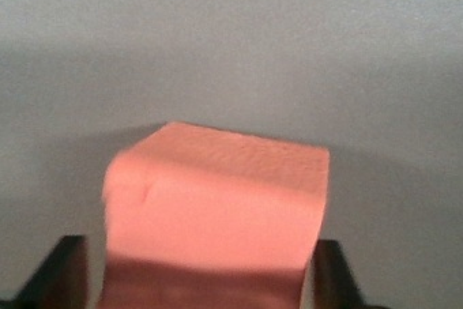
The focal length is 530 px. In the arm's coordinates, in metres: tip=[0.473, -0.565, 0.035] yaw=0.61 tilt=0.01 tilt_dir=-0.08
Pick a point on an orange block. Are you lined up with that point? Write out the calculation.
Orange block: pixel (210, 270)
Where the gripper would land: (199, 277)
Gap right in the picture ≈ 0.004 m
Gap up in the picture ≈ 0.013 m
Picture right, in the arm's axes = (cos(yaw), sin(yaw)) = (cos(0.61), sin(0.61)) = (0.820, 0.573)
Picture up, in the arm's axes = (-sin(yaw), cos(yaw)) = (-0.573, 0.820)
Move = gap right × picture right + gap up × picture up = 0.004 × (0.820, 0.573) + 0.013 × (-0.573, 0.820) = (-0.004, 0.013) m
New position = tip + move = (0.473, -0.565) + (-0.004, 0.013) = (0.469, -0.552) m
Distance to move = √((-0.004)² + 0.013²) = 0.014 m
Lined up (within 0.02 m)? 0.014 < 0.02, so yes
